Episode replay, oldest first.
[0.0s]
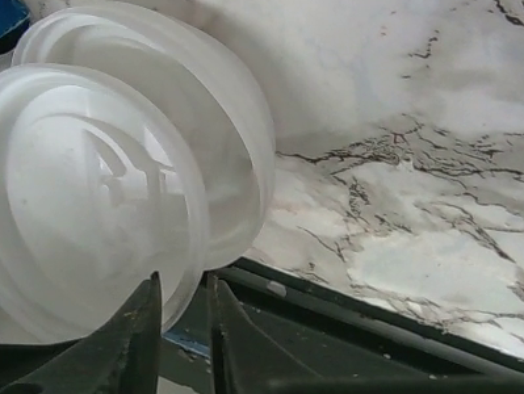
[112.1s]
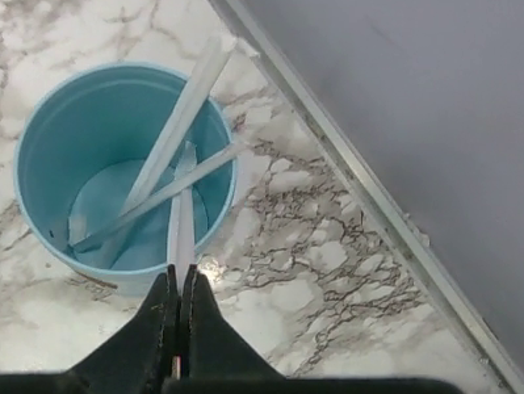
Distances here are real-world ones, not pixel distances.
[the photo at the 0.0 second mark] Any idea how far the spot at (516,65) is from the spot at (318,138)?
55 mm
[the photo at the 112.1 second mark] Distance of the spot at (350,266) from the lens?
411 mm
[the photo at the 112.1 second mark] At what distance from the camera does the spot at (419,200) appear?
441 mm
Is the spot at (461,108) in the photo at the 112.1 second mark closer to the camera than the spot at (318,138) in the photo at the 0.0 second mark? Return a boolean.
false
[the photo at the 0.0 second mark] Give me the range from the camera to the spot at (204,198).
150 mm
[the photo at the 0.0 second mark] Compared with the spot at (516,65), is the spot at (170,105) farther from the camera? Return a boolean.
true
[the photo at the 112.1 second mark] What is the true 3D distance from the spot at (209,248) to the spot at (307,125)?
136 mm
